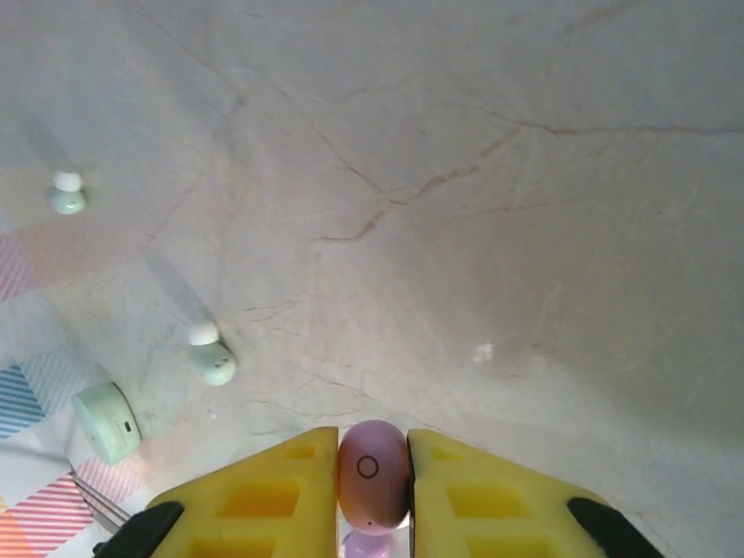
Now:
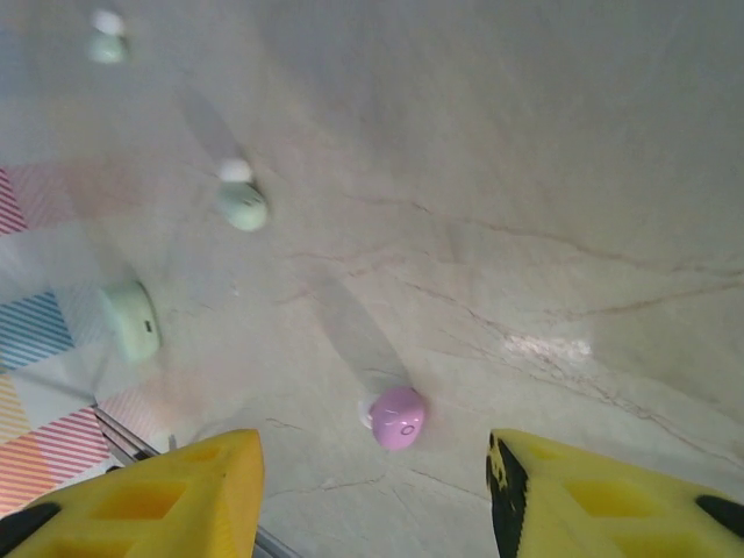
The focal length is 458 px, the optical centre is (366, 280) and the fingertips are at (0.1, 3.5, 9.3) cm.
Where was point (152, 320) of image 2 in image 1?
[131, 419]
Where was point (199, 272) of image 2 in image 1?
[175, 391]
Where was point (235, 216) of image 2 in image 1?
[207, 376]
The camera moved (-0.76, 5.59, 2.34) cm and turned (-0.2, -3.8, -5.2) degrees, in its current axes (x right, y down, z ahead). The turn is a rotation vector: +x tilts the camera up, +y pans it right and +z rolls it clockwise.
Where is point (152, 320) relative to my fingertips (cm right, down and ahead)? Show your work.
Same point in image 1: (131, 419)
Lens distortion: small
With the camera's turn undone = (131, 419) rotated by (0.2, 3.8, 5.2) degrees = (157, 393)
Parallax in y = 393 - 320 = 73 px
Pixels from centre = 393 - 280 = 113 px
Depth = (focal length · move down - pixels from centre · move ahead) / parallax = (458 · 5.59 - 113 · 2.34) / 73 = (2560.22 - 264.42) / 73 = 2295.8 / 73 = 31.4 cm
Right of the camera = (x - centre x) · depth / focal length = (152 - 366) · 31.4 / 458 = -14.7 cm
Down from the camera = (y - centre y) · depth / focal length = (320 - 280) · 31.4 / 458 = 2.7 cm
From the fingertips = (right, down, depth) - fingertips = (-14.7, 2.7, 31.4) - (0.1, 3.5, 9.3) = (-14.8, -0.8, 22.1) cm
Between the fingers? no
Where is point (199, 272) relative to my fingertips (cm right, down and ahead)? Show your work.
Same point in image 1: (175, 391)
Lens distortion: small
With the camera's turn undone = (175, 391) rotated by (0.2, 3.8, 5.2) degrees = (201, 371)
Parallax in y = 371 - 272 = 99 px
Pixels from centre = 371 - 280 = 91 px
Depth = (focal length · move down - pixels from centre · move ahead) / parallax = (458 · 5.59 - 91 · 2.34) / 99 = (2560.22 - 212.94) / 99 = 2347.28 / 99 = 23.7 cm
Right of the camera = (x - centre x) · depth / focal length = (199 - 366) · 23.7 / 458 = -8.6 cm
Down from the camera = (y - centre y) · depth / focal length = (272 - 280) · 23.7 / 458 = -0.4 cm
From the fingertips = (right, down, depth) - fingertips = (-8.6, -0.4, 23.7) - (0.1, 3.5, 9.3) = (-8.7, -3.9, 14.4) cm
Between the fingers? no
